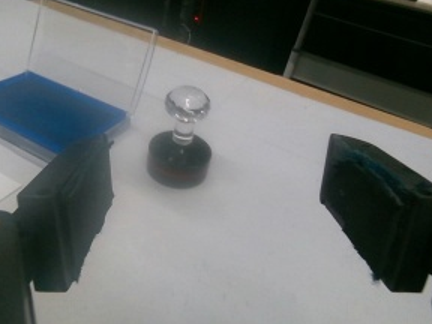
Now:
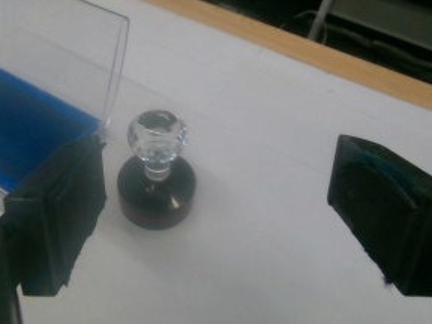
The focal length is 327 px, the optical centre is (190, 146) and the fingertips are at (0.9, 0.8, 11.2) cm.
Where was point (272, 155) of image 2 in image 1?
[266, 146]
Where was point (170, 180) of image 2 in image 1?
[191, 148]
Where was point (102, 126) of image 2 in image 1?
[128, 117]
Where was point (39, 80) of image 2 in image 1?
[73, 84]
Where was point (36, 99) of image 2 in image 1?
[72, 96]
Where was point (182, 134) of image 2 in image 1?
[207, 102]
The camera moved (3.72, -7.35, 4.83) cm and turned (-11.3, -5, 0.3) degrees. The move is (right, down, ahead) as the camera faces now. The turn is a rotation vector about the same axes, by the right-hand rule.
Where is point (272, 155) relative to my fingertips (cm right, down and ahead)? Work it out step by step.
Same point in image 1: (266, 146)
Lens distortion: small
Without the rotation = (266, 146) rotated by (11.3, 5, -0.3) degrees = (299, 79)
Shift in y = 79 − 155 = -76 px
Pixels from centre = 79 − 146 = -67 px
Depth = (focal length × move down − pixels from centre × move ahead) / shift = (327 × (-7.35) − (-67) × 4.83) / (-76) = (-2403.45 − (-323.61)) / (-76) = -2079.84 / (-76) = 27.4 cm
Right of the camera = (x − centre x) × depth / focal length = (272 − 190) × 27.4 / 327 = 6.9 cm
Down from the camera = (y − centre y) × depth / focal length = (155 − 146) × 27.4 / 327 = 0.8 cm
From the fingertips = (right, down, depth) − fingertips = (6.9, 0.8, 27.4) − (0.9, 0.8, 11.2) = (6.0, 0.0, 16.2) cm
If I closed now, would that point be between the fingertips? no
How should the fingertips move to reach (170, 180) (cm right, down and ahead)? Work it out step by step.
Same point in image 1: (191, 148)
Lens distortion: small
Without the rotation = (191, 148) rotated by (11.3, 5, -0.3) degrees = (220, 82)
Shift in y = 82 − 180 = -98 px
Pixels from centre = 82 − 146 = -64 px
Depth = (focal length × move down − pixels from centre × move ahead) / shift = (327 × (-7.35) − (-64) × 4.83) / (-98) = (-2403.45 − (-309.12)) / (-98) = -2094.33 / (-98) = 21.4 cm
Right of the camera = (x − centre x) × depth / focal length = (170 − 190) × 21.4 / 327 = -1.3 cm
Down from the camera = (y − centre y) × depth / focal length = (180 − 146) × 21.4 / 327 = 2.2 cm
From the fingertips = (right, down, depth) − fingertips = (-1.3, 2.2, 21.4) − (0.9, 0.8, 11.2) = (-2.2, 1.4, 10.2) cm
If I closed now, would that point be between the fingertips? no
